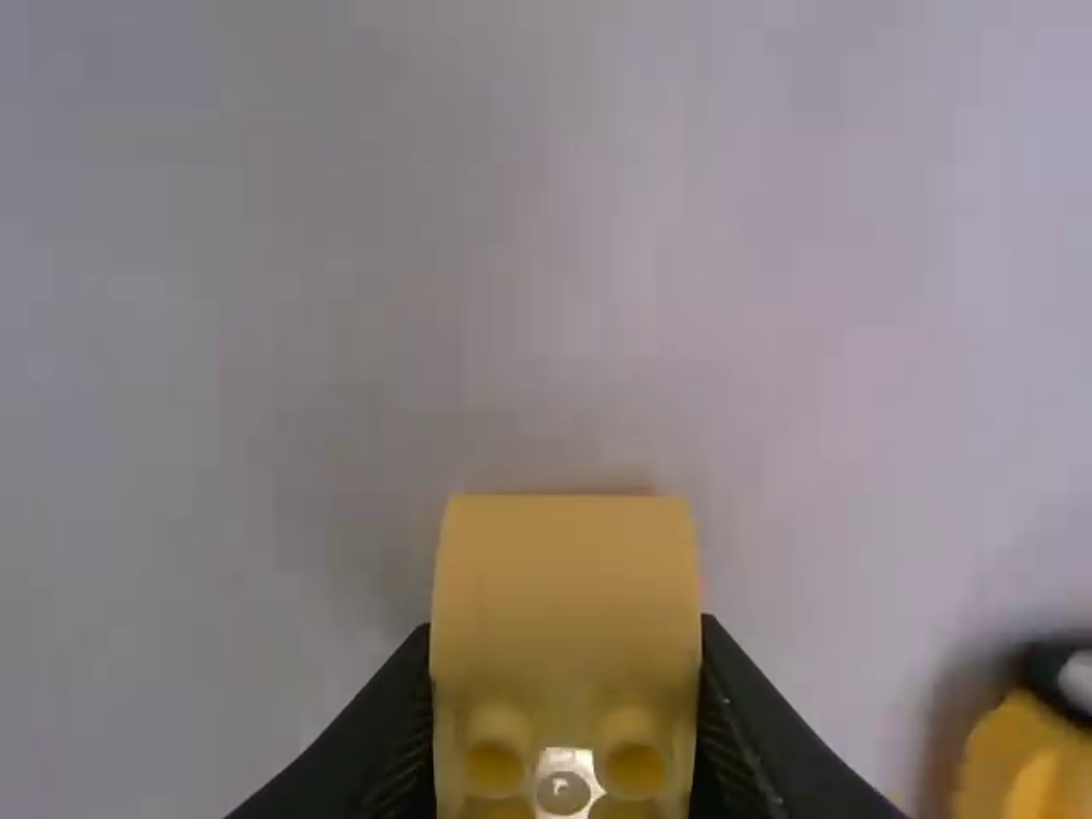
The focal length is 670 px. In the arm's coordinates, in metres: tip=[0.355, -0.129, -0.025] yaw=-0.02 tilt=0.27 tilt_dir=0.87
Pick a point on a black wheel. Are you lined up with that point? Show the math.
Black wheel: pixel (1062, 671)
Spot straight below the gripper: (564, 657)
Offset right in the image ≈ 0.091 m
Offset up in the image ≈ -0.017 m
Image right, in the arm's axes = (cos(yaw), sin(yaw)) = (cos(-0.02), sin(-0.02)) = (1.000, -0.020)
Image up, in the arm's axes = (-sin(yaw), cos(yaw)) = (0.020, 1.000)
Move = offset right × image right + offset up × image up = 0.091 × (1.000, -0.020) + (-0.017) × (0.020, 1.000) = (0.091, -0.019) m
Goal = tip + move = (0.355, -0.129) + (0.091, -0.019) = (0.446, -0.148) m
Length of the move = √(0.091² + (-0.019)²) = 0.093 m
Lined up (within 0.02 m)? 0.093 ≥ 0.02, so no
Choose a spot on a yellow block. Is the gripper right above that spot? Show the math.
Yellow block: pixel (563, 582)
Spot straight below the gripper: (564, 657)
Offset right in the image ≈ -0.002 m
Offset up in the image ≈ 0.019 m
Image right, in the arm's axes = (cos(yaw), sin(yaw)) = (cos(-0.02), sin(-0.02)) = (1.000, -0.020)
Image up, in the arm's axes = (-sin(yaw), cos(yaw)) = (0.020, 1.000)
Move = offset right × image right + offset up × image up = -0.002 × (1.000, -0.020) + 0.019 × (0.020, 1.000) = (-0.002, 0.019) m
Goal = tip + move = (0.355, -0.129) + (-0.002, 0.019) = (0.353, -0.110) m
Length of the move = √((-0.002)² + 0.019²) = 0.019 m
Lined up (within 0.02 m)? 0.019 < 0.02, so yes
